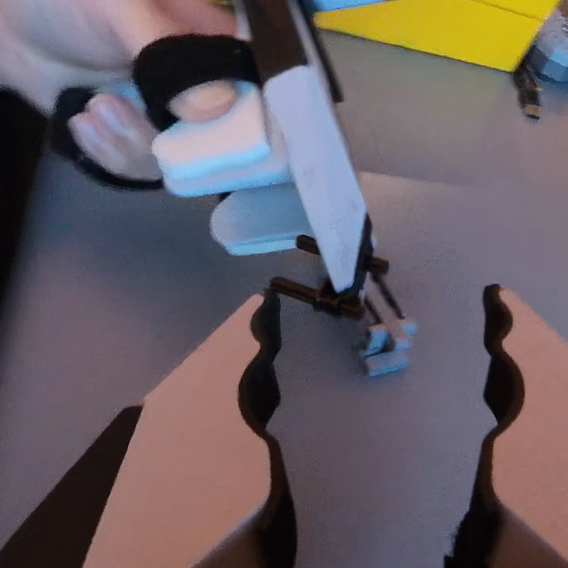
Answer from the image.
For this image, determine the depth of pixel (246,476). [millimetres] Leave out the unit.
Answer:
77
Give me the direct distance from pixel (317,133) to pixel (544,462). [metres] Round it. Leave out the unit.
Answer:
0.11
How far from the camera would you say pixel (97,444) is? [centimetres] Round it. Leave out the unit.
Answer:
9
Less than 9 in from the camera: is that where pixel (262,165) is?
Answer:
yep
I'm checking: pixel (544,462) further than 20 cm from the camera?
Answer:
nope
